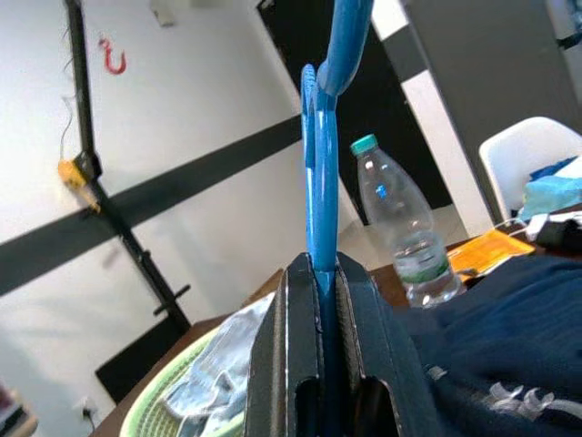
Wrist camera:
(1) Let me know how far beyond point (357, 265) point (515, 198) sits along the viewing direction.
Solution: 98.0 centimetres
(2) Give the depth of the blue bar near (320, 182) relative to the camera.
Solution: 9.6 centimetres
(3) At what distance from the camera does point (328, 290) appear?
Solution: 9.2 centimetres
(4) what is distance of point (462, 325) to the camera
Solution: 30.3 centimetres
